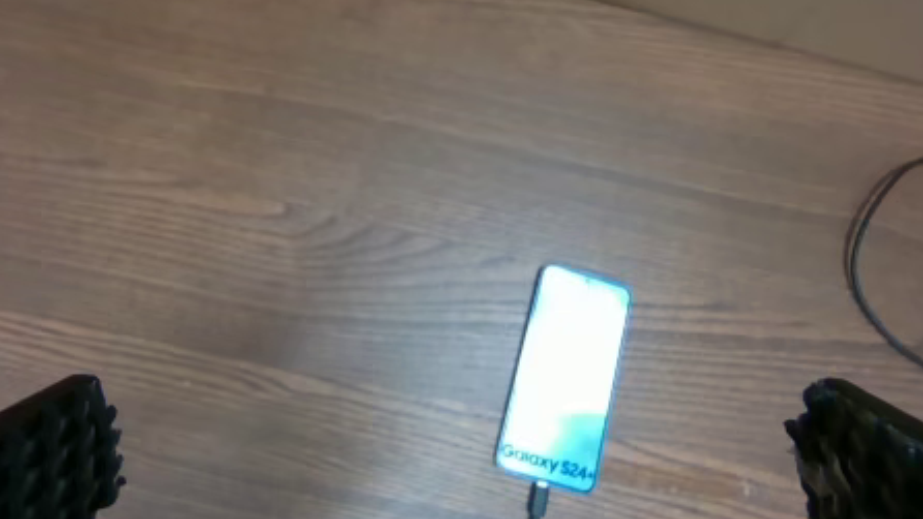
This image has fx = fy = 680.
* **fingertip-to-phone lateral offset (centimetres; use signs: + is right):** 9
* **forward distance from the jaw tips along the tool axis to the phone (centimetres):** 31
